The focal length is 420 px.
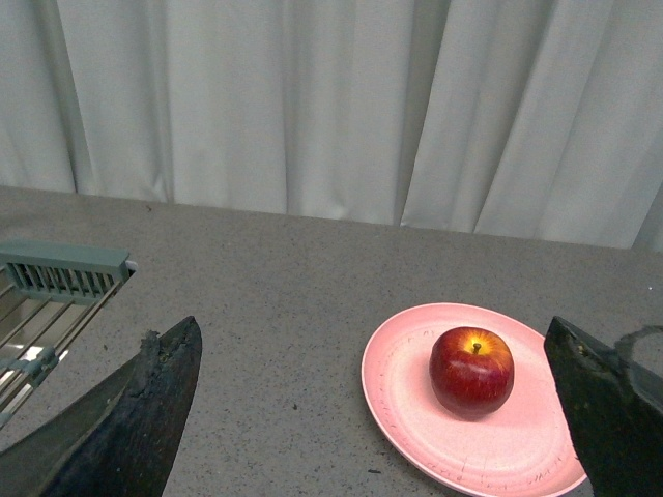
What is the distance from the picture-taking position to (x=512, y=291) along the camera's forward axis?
58.6cm

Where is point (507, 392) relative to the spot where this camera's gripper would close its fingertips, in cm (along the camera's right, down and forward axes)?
(14.7, 10.5, 26.4)

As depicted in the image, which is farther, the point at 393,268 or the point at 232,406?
the point at 393,268

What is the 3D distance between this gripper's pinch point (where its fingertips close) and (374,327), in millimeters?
418

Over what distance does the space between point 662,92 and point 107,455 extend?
753 mm

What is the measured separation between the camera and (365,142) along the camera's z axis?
652 millimetres

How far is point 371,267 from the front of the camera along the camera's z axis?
618 millimetres

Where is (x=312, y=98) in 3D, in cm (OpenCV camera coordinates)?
(-2.8, -23.9, 63.3)

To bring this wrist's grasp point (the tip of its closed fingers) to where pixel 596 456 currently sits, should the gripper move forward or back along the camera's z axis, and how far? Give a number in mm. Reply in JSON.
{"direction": "back", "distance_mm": 19}

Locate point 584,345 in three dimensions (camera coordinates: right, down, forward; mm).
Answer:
(53, 19, 85)

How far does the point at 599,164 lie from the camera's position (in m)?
0.631

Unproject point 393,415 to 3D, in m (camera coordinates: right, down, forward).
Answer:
(0.060, 0.155, 0.396)

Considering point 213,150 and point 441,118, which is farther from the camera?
point 213,150

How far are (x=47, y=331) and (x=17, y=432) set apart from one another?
0.750 feet

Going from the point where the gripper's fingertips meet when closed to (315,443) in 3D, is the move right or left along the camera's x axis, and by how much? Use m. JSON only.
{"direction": "left", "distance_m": 0.024}

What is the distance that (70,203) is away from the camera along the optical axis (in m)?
0.748

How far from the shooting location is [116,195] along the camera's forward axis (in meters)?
0.771

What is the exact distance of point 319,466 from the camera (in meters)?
0.359

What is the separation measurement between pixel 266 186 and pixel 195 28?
0.259 m

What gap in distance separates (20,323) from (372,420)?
0.520 m

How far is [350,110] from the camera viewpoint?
629 mm

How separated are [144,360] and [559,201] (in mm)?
734

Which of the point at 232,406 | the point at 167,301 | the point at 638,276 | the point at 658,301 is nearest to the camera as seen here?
the point at 232,406

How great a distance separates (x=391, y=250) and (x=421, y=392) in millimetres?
279

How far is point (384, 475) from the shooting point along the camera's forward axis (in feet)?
1.165

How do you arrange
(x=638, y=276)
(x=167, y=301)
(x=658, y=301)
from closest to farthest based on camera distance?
1. (x=167, y=301)
2. (x=658, y=301)
3. (x=638, y=276)

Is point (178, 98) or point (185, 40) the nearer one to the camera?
point (185, 40)
